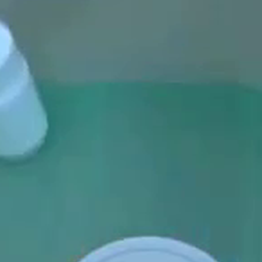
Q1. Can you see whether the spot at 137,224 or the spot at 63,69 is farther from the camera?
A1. the spot at 63,69

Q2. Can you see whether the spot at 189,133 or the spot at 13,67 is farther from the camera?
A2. the spot at 189,133

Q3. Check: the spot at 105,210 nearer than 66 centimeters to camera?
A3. yes

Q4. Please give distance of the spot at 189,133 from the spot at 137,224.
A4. 6.0 centimeters

